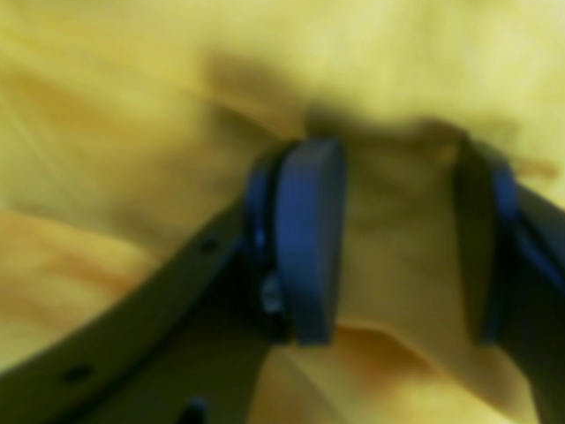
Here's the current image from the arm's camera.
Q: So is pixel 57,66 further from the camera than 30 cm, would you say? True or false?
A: false
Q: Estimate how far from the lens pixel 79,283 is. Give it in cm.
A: Close to 13 cm.
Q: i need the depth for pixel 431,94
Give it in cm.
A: I'd estimate 10 cm.
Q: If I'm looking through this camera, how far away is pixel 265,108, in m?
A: The camera is 0.11 m from pixel 265,108.
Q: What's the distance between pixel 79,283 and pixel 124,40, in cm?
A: About 6 cm.
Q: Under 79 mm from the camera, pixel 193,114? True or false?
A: false
